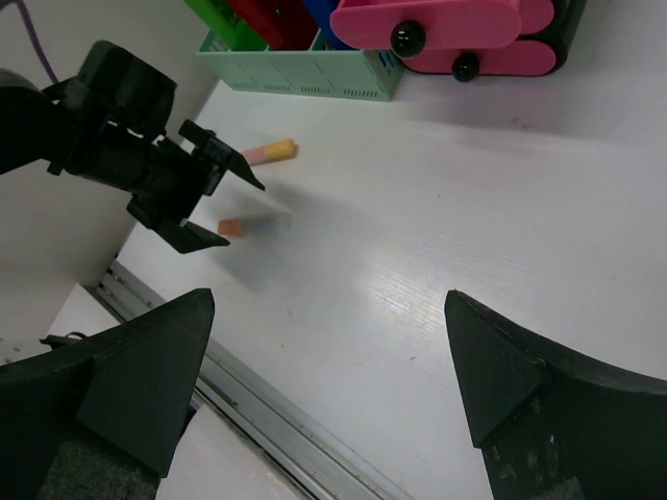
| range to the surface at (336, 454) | 0.41 m |
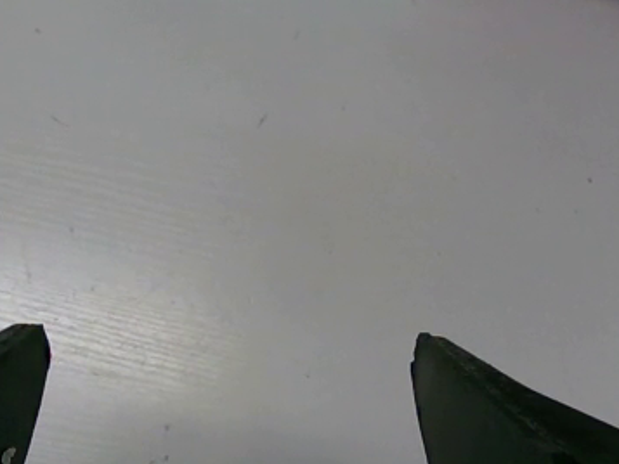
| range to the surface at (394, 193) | 0.41 m |
